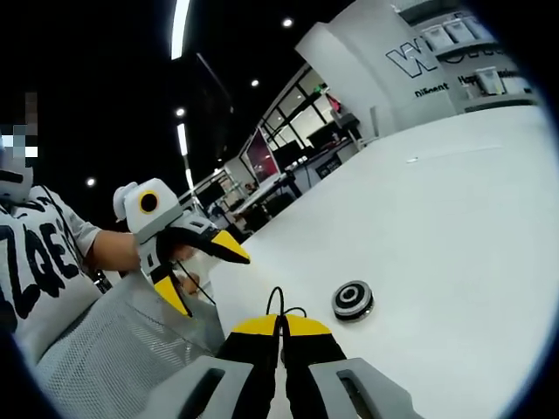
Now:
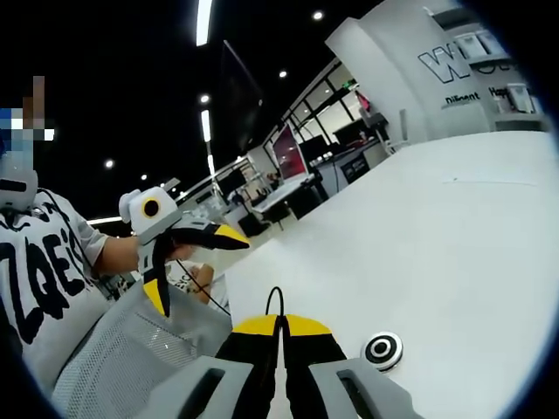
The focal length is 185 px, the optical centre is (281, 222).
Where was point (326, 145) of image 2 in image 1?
[300, 149]
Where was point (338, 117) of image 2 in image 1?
[311, 122]
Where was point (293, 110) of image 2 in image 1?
[266, 119]
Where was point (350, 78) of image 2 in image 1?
[321, 81]
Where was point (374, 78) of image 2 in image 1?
[343, 79]
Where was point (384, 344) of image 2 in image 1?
[353, 290]
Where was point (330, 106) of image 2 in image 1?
[303, 111]
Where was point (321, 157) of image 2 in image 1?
[296, 162]
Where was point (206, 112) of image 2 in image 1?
[182, 125]
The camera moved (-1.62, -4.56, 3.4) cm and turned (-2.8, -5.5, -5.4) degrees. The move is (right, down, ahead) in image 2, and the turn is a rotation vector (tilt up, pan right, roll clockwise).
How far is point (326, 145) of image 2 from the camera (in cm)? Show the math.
In image 1: (300, 149)
Lens distortion: too large to triangulate
Depth by eye: about 240.0 cm
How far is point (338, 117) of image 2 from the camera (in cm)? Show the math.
In image 1: (311, 122)
Lens distortion: too large to triangulate
Depth by eye: about 311.1 cm
